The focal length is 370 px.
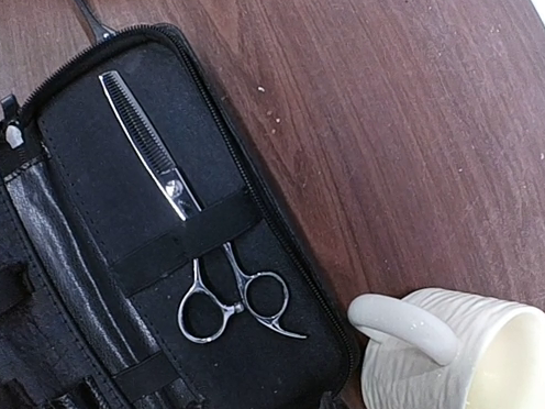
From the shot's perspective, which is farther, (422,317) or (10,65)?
(10,65)

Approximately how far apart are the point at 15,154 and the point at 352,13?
0.791 feet

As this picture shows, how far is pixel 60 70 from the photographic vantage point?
161 millimetres

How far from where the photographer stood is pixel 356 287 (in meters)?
0.219

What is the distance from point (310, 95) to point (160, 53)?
0.317 ft

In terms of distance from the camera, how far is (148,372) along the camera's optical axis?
0.166 metres

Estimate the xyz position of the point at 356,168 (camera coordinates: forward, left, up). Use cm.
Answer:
(23.0, -5.3, 2.3)

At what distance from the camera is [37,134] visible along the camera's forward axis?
6.47 inches

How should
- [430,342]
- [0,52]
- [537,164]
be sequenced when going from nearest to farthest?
1. [430,342]
2. [0,52]
3. [537,164]

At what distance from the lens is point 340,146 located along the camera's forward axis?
229mm

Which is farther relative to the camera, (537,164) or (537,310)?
(537,164)

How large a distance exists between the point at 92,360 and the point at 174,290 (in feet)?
0.182

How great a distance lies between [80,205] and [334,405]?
14.8 cm

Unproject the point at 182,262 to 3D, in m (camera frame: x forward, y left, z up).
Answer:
(0.172, 0.042, -0.027)

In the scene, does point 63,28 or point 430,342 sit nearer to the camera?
point 430,342

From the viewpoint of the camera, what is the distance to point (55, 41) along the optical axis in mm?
182

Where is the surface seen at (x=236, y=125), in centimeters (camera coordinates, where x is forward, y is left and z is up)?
(21.0, 2.0, 4.5)

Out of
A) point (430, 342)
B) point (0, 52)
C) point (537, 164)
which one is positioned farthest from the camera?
point (537, 164)

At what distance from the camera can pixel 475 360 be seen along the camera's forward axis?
14.1cm

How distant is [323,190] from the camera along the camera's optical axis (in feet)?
0.724

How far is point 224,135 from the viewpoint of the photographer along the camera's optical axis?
0.172 metres

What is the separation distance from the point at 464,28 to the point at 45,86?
1.121ft

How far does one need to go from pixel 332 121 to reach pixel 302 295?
0.362 feet
